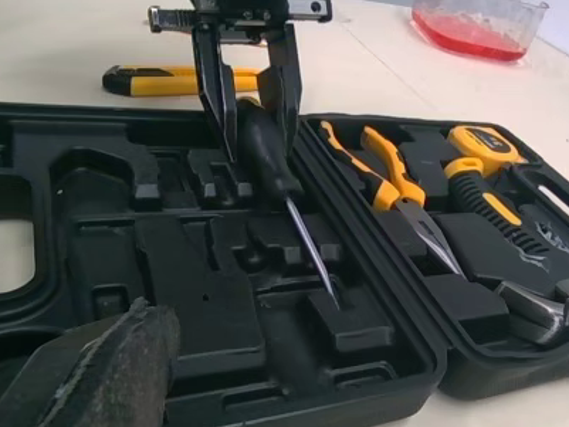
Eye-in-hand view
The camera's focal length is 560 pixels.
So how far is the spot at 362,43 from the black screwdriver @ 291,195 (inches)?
16.5 in

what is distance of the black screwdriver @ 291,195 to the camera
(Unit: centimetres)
31.2 cm

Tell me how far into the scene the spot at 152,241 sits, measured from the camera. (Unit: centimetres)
26.3 cm

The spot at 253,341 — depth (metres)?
0.223 m

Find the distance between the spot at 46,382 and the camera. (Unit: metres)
0.067 m

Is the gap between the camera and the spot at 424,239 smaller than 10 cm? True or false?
false

